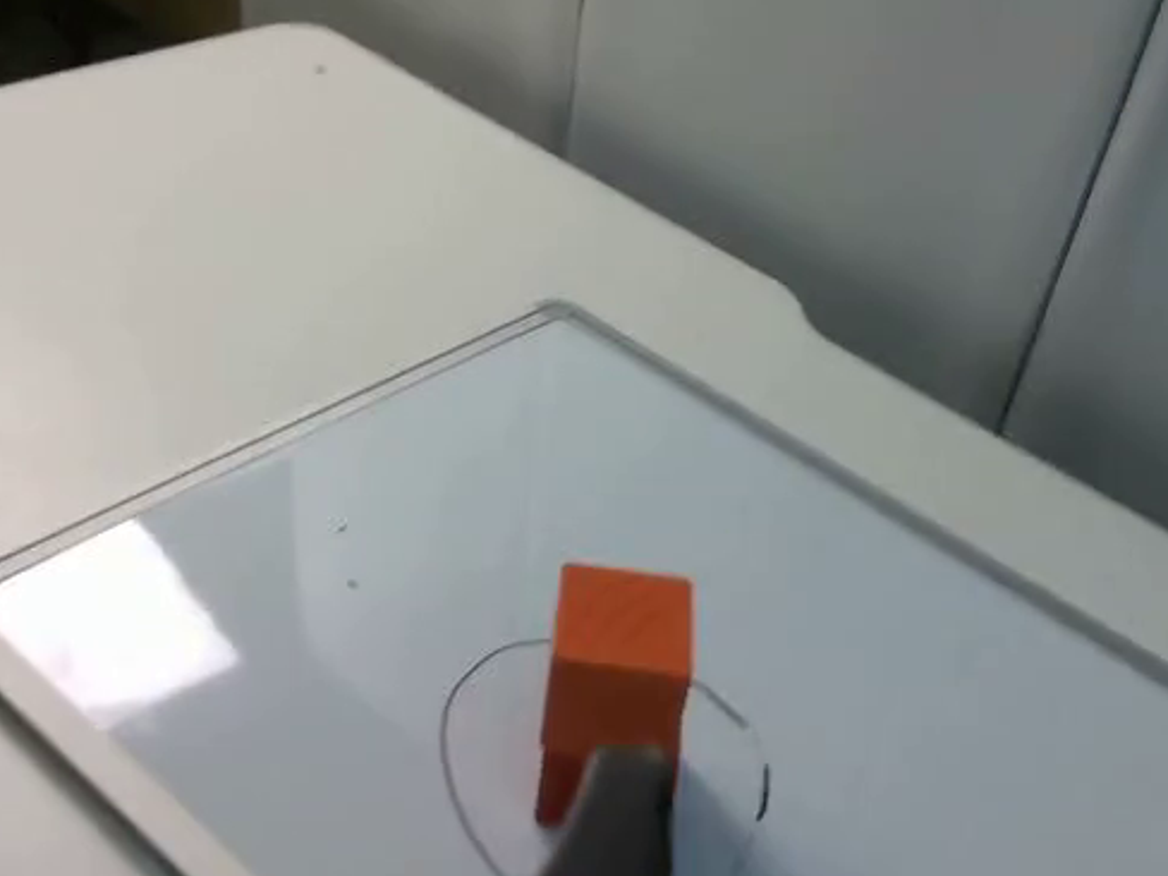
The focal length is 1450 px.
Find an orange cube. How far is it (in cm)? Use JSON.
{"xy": [621, 668], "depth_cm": 49.4}
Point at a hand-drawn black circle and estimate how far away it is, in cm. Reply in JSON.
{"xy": [733, 716], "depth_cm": 61.2}
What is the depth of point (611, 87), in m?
1.016
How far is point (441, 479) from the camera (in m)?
0.710
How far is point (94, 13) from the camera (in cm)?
208.4
